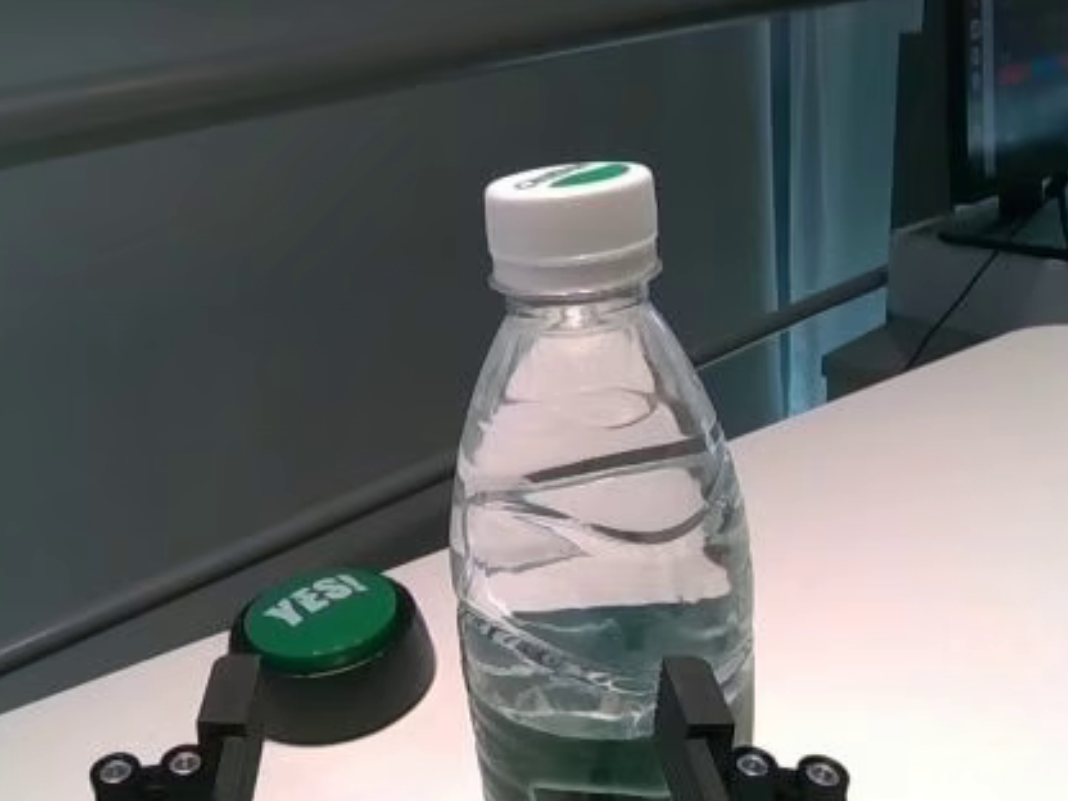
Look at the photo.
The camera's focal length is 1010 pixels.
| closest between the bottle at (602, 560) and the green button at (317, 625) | The bottle |
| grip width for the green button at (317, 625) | 6 cm |
